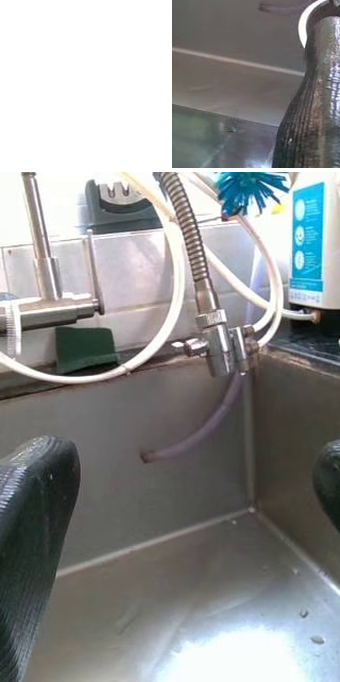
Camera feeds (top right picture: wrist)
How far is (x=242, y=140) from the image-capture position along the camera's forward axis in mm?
159

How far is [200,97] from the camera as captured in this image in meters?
0.562

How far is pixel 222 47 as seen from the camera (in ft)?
2.078

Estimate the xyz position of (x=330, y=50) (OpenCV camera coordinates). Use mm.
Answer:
(15, -7, 72)

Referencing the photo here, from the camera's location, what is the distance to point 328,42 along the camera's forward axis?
0.076m

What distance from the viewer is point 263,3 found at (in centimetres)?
56.4

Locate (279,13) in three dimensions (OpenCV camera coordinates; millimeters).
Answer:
(37, -114, 563)

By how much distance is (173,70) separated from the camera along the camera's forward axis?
2.051 feet

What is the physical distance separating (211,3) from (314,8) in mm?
420

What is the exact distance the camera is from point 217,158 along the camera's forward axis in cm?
14.9

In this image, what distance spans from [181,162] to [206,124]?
0.97 inches

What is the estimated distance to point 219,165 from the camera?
0.146 m

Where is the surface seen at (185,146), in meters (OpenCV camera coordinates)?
(-0.028, 0.025, 0.154)

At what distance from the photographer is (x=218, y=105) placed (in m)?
0.546

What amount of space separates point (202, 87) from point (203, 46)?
0.313ft
